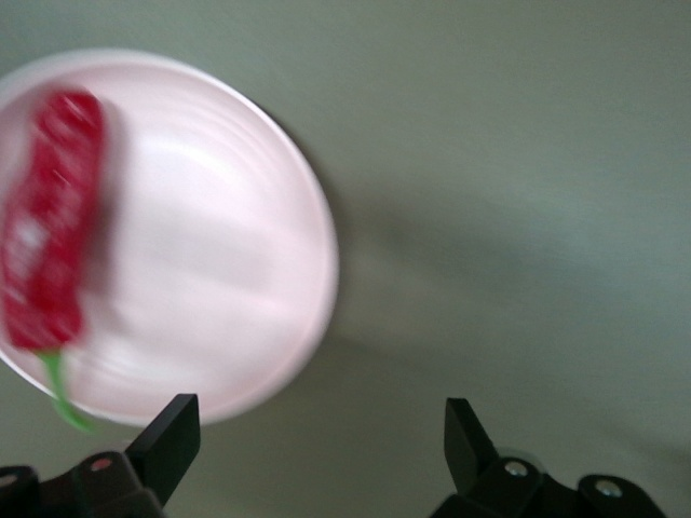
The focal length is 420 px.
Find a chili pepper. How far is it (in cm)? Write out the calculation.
Position in the image: (50, 243)
Edges: (42, 359), (58, 91)
Apparent size = sqrt((58 - 42)^2 + (359 - 91)^2) = 268 px
True size: about 13.7 cm
Depth = focal length * true size / apparent size = 420 * 13.7 / 268 = 21.5 cm
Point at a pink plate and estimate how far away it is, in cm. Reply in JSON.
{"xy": [239, 247], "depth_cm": 23.8}
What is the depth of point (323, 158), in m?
0.23
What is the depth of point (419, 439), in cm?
28.4
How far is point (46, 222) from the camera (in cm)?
19.9
